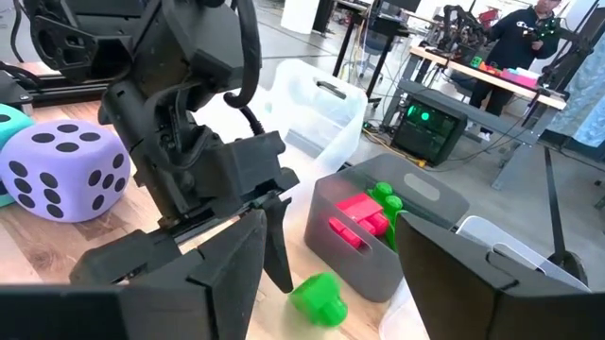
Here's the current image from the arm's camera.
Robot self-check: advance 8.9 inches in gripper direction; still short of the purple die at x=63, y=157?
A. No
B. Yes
A.
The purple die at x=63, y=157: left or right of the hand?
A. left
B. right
A.
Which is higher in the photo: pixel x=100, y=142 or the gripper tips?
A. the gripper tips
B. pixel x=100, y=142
B.
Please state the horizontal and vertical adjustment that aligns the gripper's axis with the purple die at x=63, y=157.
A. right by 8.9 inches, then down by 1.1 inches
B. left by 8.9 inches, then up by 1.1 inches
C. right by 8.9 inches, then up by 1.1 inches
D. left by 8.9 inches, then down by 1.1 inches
D.
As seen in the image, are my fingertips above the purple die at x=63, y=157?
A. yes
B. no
B.
